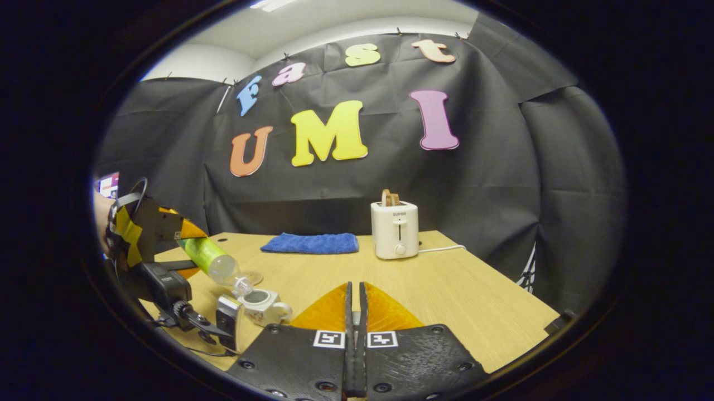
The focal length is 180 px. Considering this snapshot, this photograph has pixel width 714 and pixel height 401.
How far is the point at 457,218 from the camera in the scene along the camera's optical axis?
622 millimetres

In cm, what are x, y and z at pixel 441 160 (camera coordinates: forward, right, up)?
(59.2, 30.6, 19.1)

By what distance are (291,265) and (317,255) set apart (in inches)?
3.99

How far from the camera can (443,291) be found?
27.6 centimetres

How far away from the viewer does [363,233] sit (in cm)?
72.3

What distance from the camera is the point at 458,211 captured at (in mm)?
617

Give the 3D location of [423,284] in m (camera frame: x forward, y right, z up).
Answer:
(0.316, 0.132, -0.186)

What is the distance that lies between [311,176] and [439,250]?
1.951ft

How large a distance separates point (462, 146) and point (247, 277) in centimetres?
84.0

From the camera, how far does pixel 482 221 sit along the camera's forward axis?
0.57m

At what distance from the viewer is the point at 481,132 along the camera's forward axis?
0.52 metres

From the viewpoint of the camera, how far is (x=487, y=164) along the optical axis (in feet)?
1.75

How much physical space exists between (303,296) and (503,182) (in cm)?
76.5

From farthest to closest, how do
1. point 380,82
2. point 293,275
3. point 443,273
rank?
1. point 380,82
2. point 293,275
3. point 443,273

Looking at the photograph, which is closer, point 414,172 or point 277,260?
point 277,260

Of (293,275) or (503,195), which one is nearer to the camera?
(293,275)

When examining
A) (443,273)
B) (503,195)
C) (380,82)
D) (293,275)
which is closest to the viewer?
(443,273)

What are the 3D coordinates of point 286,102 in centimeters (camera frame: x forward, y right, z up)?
(74.9, -39.3, 63.2)

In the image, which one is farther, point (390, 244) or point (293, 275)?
point (390, 244)

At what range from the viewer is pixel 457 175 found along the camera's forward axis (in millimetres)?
588

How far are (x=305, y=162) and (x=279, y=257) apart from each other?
0.47 m

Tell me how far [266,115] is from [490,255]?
4.434ft

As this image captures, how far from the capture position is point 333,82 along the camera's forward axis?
0.69 meters
